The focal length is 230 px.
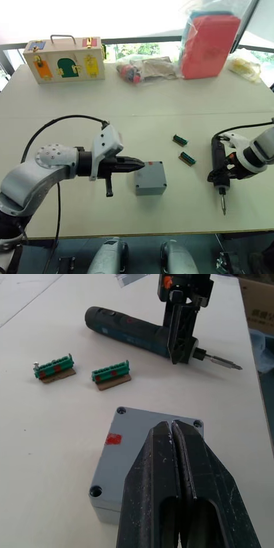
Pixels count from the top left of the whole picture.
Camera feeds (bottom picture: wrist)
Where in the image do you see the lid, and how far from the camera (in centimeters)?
(126, 455), 16.4 centimeters

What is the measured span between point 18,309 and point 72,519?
373 millimetres

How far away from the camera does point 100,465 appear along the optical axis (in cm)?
15.7

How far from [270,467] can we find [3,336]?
0.395 m

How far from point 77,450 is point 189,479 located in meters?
0.180

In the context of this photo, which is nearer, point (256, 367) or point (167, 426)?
point (167, 426)

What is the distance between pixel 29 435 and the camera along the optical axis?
234 millimetres

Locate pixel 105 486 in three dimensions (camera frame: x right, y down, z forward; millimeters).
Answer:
(-20, 49, 149)

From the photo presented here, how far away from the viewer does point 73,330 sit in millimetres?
360

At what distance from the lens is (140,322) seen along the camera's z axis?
0.321 m

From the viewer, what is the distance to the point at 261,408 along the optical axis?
0.911ft

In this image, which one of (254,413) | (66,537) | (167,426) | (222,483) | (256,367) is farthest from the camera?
(256,367)

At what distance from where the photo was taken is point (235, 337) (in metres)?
0.368

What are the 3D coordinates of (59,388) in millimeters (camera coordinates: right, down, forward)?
(-93, -28, 276)

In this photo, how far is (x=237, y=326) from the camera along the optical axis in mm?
393

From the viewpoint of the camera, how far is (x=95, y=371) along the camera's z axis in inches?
10.72

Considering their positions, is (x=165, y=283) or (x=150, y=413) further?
(x=165, y=283)

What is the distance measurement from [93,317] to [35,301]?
0.159 metres
